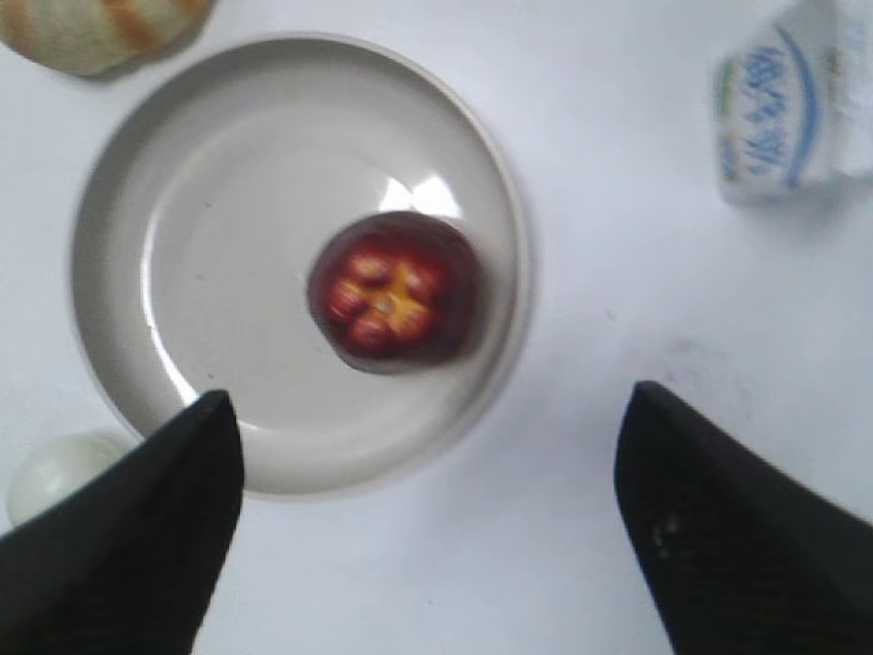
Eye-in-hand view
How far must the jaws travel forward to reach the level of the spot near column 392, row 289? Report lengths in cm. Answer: I'd say 14 cm.
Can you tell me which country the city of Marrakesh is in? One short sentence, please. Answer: Marrakesh is in Morocco.
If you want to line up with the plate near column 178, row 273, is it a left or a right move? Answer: Left.
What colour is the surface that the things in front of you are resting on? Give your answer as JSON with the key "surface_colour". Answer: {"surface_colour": "white"}
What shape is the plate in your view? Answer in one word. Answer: Round
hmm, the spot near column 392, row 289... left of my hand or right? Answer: It's left for the spot near column 392, row 289.
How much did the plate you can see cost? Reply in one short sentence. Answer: I can't tell what the plate cost from the photo.
